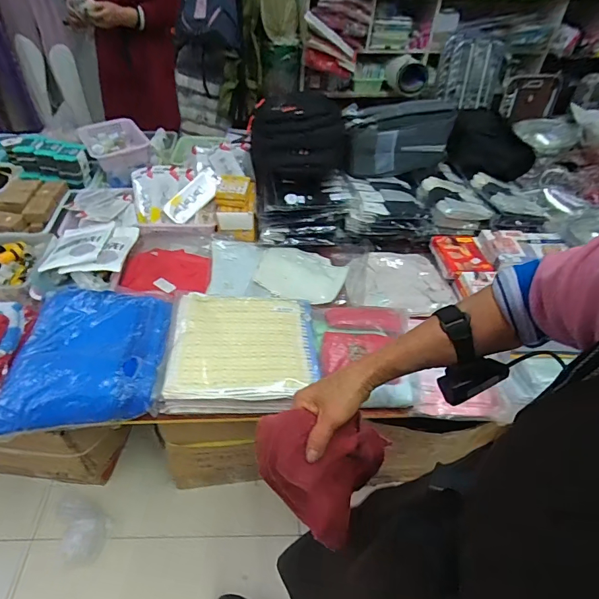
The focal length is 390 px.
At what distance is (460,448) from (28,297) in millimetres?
1237

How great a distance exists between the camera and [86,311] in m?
0.993

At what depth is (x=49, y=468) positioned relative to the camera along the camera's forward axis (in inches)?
43.68

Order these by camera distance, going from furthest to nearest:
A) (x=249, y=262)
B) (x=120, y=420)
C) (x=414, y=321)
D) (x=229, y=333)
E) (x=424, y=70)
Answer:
(x=424, y=70), (x=249, y=262), (x=414, y=321), (x=229, y=333), (x=120, y=420)

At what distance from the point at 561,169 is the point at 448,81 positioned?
3.120 feet

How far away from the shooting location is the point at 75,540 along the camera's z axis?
3.210 ft

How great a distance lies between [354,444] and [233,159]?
55.91 inches

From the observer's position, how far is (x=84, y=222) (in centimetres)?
128.1

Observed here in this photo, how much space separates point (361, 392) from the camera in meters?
0.432

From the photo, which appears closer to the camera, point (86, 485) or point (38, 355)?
point (38, 355)

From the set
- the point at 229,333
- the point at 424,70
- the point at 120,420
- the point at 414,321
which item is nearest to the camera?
the point at 120,420

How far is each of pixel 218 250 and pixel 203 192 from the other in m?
0.228

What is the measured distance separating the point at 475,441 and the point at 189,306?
0.817 m

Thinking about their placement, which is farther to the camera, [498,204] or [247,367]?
[498,204]

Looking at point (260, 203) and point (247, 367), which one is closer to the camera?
point (247, 367)

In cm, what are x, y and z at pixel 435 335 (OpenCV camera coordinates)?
(14.6, 4.3, 43.8)

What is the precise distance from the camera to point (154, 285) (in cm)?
120.5

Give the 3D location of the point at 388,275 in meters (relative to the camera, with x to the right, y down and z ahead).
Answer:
(0.286, -0.066, 1.339)

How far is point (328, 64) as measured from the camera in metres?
2.514

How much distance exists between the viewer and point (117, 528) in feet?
3.559

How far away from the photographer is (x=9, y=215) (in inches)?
50.97

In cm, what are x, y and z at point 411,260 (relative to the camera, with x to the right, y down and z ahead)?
(36.8, -11.6, 138.6)

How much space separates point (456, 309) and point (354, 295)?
0.802 metres
